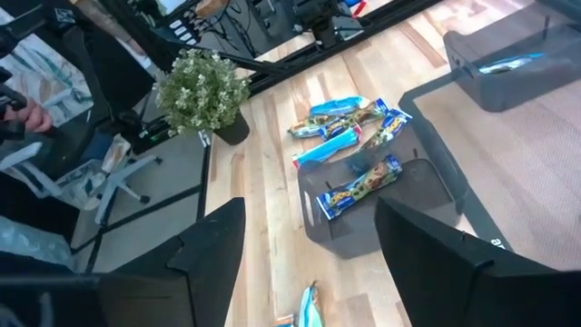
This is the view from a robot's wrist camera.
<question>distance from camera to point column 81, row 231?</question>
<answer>approx. 91.9 in</answer>
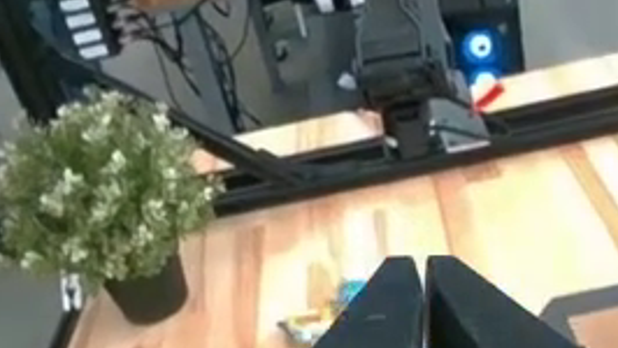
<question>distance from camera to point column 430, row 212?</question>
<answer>approx. 30.1 in</answer>
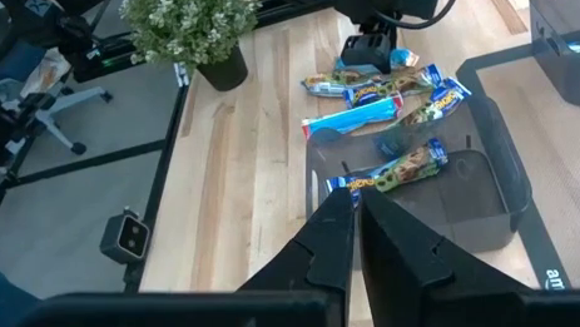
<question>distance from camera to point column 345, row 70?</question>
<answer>approx. 22.7 in</answer>
